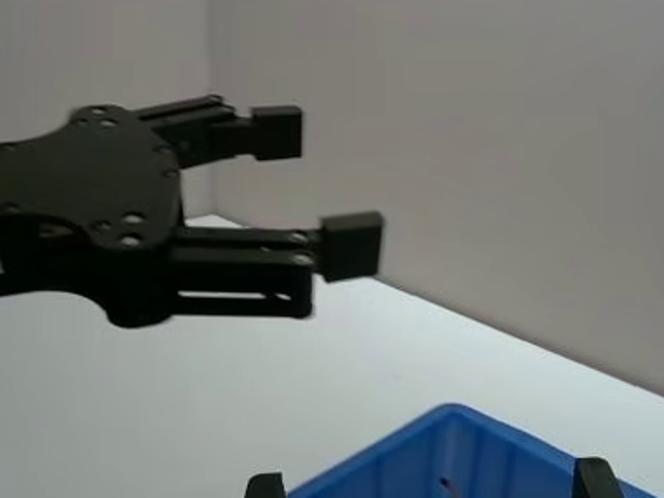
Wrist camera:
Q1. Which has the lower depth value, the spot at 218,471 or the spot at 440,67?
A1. The spot at 218,471

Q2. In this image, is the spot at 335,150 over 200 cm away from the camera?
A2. No

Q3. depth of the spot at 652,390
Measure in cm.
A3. 55.5 cm

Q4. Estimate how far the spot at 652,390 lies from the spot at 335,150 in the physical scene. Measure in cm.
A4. 41.3 cm

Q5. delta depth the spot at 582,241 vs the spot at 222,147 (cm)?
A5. 32.7 cm

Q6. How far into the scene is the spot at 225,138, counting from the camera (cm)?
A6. 25.0 cm

